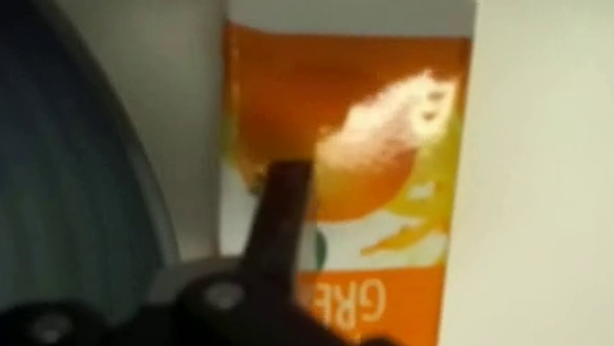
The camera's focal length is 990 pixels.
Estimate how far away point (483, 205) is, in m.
0.221
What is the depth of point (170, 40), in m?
0.197
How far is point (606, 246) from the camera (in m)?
0.230
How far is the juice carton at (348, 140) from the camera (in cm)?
16.3
